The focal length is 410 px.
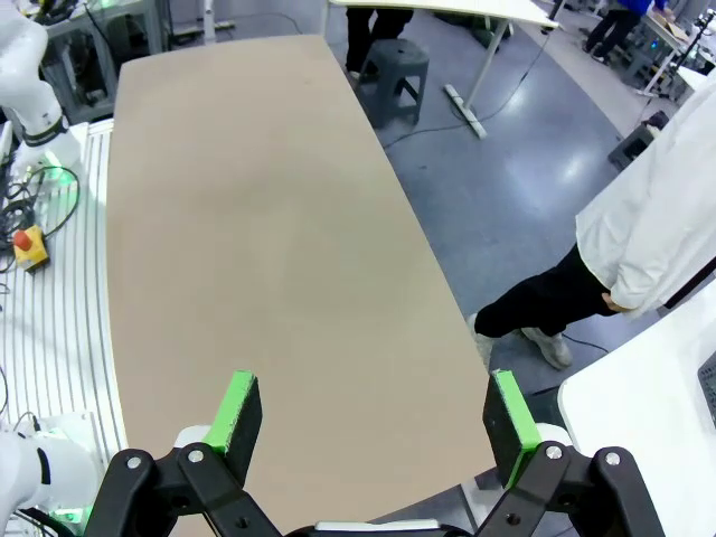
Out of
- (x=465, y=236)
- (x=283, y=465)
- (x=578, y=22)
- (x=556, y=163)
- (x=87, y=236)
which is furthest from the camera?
(x=578, y=22)

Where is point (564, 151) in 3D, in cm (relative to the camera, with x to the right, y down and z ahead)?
(139.8, -87.4, 245.4)

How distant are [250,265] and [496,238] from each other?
61.84 inches

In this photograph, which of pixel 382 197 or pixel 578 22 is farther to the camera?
pixel 578 22

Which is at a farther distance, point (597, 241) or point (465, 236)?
point (465, 236)

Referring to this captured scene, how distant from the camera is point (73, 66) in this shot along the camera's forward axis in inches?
68.09

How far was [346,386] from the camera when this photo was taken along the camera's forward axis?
0.622 m

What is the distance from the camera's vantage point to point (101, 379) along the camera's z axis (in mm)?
670

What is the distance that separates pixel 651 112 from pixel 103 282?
15.373 feet

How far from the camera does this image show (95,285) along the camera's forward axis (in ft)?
2.467

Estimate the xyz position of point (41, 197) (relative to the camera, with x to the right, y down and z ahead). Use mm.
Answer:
(-836, -214, 814)

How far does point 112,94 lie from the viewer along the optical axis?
5.740 ft

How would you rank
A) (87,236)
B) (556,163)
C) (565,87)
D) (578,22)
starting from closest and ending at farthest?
(87,236) → (556,163) → (565,87) → (578,22)

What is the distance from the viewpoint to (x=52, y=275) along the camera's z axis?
2.428ft

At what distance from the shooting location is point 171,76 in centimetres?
88.8

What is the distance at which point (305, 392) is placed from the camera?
60.6cm

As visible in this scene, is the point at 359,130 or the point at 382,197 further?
the point at 359,130

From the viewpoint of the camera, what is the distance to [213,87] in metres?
0.885

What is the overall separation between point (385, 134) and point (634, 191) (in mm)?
1607

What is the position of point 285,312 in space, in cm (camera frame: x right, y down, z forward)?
(-12.4, 5.6, 66.1)

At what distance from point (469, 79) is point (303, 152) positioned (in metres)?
2.339

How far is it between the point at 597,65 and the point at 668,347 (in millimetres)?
4014

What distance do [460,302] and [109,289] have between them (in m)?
1.451
